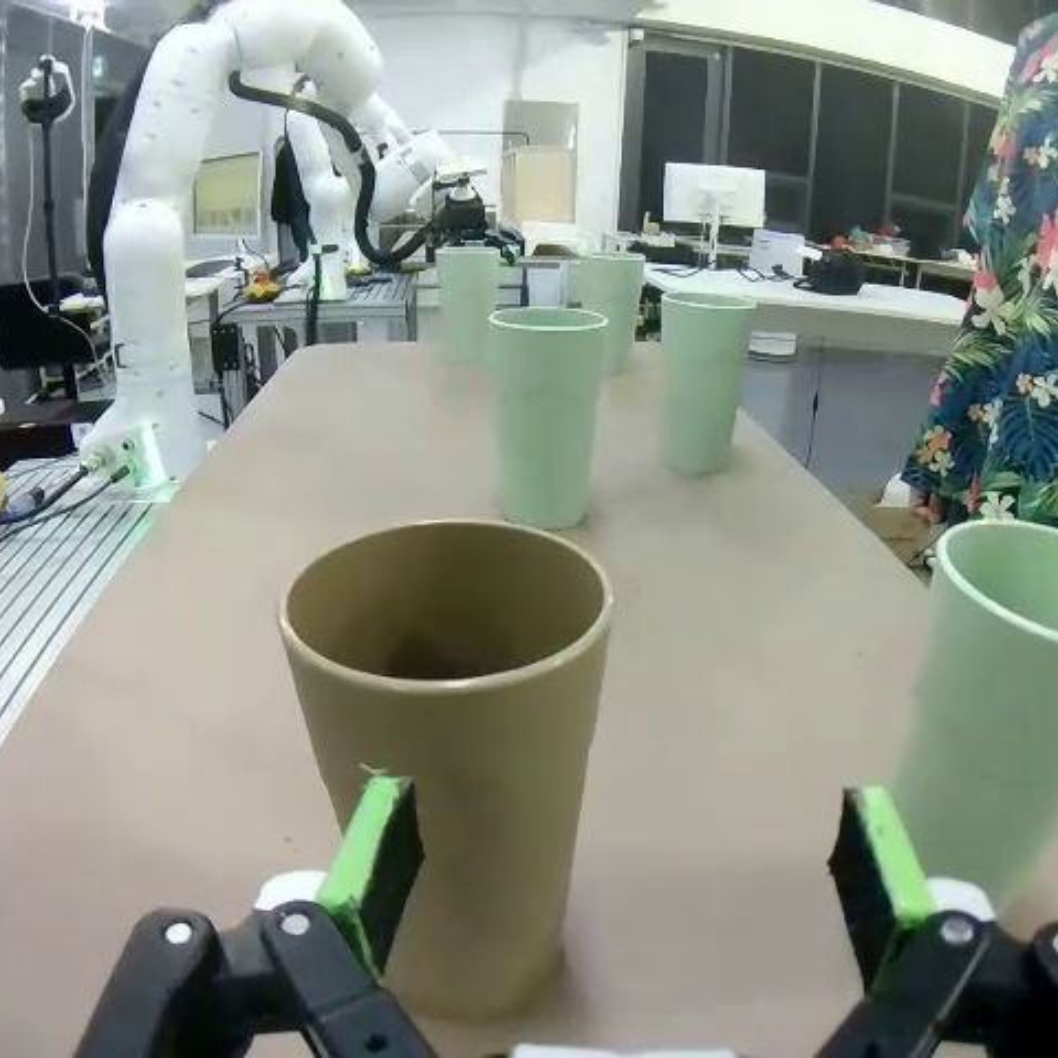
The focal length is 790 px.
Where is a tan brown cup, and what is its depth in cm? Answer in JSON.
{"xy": [446, 640], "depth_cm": 25.3}
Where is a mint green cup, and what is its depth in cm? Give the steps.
Location: (547, 351)
Edge pixels: (499, 418), (596, 418)
Span in pixels = 596 - 499 = 97 px
Real span ≈ 7.2 cm
Distance from the camera = focal length × real span / span in pixels = 790 × 7.2 / 97 = 58.6 cm
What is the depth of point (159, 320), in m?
0.909
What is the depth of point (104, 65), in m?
4.265
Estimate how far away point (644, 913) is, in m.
0.298
